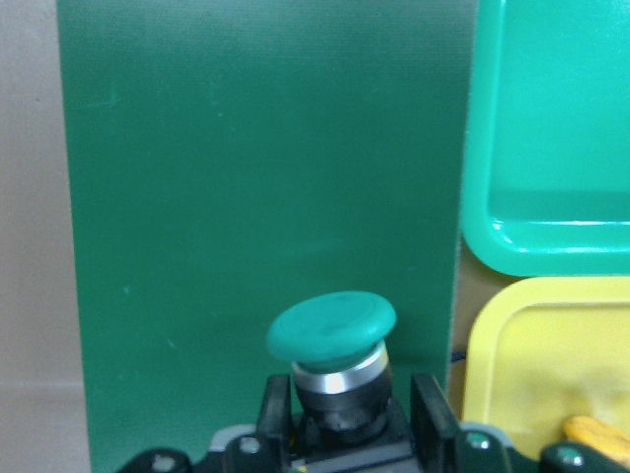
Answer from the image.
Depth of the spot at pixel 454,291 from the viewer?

18.6 centimeters

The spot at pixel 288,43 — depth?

16.3 centimeters

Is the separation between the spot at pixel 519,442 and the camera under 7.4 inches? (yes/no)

No

